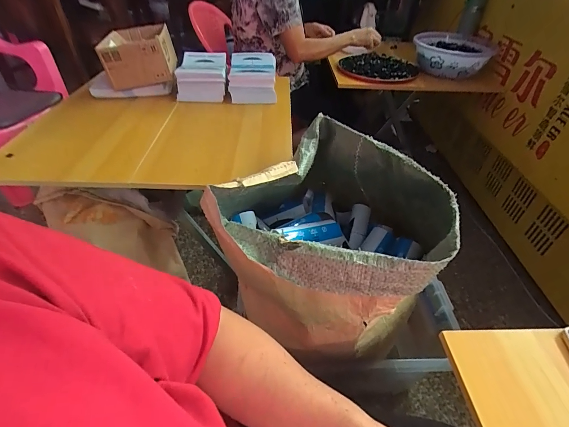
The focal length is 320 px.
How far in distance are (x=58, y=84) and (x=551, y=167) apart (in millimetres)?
1856

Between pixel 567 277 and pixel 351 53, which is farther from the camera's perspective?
pixel 351 53

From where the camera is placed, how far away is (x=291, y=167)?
1.565 ft

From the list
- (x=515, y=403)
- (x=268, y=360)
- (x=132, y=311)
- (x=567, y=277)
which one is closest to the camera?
(x=132, y=311)

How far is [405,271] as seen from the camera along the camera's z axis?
0.327 metres

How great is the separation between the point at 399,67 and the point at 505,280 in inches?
34.72

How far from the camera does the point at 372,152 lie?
493 mm

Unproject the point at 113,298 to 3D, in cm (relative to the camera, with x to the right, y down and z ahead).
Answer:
(-10.5, 5.2, 19.4)

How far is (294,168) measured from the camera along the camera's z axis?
484 mm

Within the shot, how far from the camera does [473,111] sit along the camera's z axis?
1516 millimetres

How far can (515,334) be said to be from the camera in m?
0.378

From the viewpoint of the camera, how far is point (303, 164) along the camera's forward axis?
0.519 metres

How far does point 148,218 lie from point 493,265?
3.829ft

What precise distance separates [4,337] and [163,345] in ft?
0.315

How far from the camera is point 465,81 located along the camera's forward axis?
4.120 ft

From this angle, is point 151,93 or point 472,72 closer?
point 151,93

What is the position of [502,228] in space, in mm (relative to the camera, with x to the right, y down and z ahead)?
(876, 62, 1272)

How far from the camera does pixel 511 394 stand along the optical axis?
335mm

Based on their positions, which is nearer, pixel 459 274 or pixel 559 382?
pixel 559 382

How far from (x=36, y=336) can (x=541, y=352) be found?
472mm

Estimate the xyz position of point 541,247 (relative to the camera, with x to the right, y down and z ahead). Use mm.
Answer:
(893, 119, 1100)

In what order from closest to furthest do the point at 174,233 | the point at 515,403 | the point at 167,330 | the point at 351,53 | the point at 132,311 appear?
the point at 132,311
the point at 167,330
the point at 515,403
the point at 174,233
the point at 351,53

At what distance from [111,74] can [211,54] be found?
284mm
